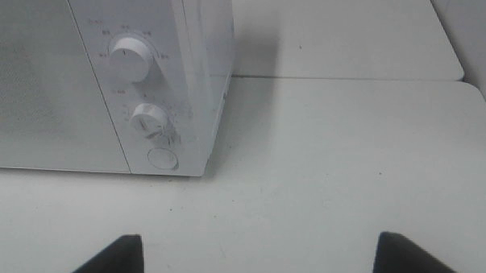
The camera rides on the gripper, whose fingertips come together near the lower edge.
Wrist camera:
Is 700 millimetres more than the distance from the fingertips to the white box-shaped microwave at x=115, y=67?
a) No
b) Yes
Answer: b) Yes
